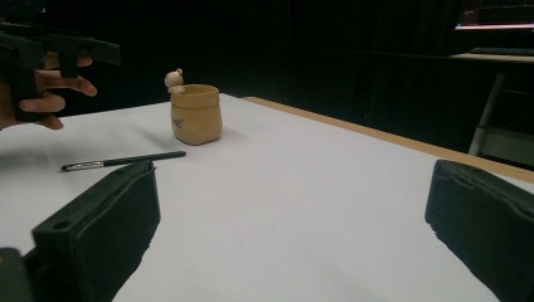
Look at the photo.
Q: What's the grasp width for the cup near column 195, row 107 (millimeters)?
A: 71 millimeters, roughly.
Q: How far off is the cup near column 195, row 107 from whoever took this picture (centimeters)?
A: 38.9 centimeters or so.
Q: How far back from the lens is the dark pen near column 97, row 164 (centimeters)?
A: Depth: 34.5 centimeters.
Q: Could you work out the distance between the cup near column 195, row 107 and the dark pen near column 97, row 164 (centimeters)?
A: approx 14.5 centimeters
